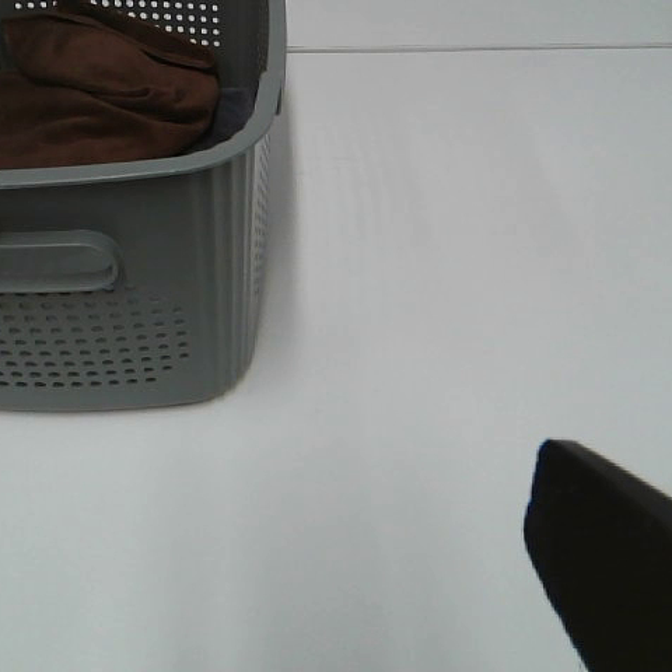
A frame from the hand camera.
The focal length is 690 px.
left/right distance from the fingertips to the grey perforated basket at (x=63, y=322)
Tell me briefly.
About 8.5 centimetres to the left, I think.

left/right distance from the fingertips to the brown folded towel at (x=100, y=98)
Tell me briefly.
About 10.5 centimetres to the left, I think.

Would the hand remain short of the grey perforated basket following a 10 centimetres forward move along its axis?
yes

Where along the depth axis is the brown folded towel, counting from the camera? Tell me briefly.
Close to 49.3 centimetres.

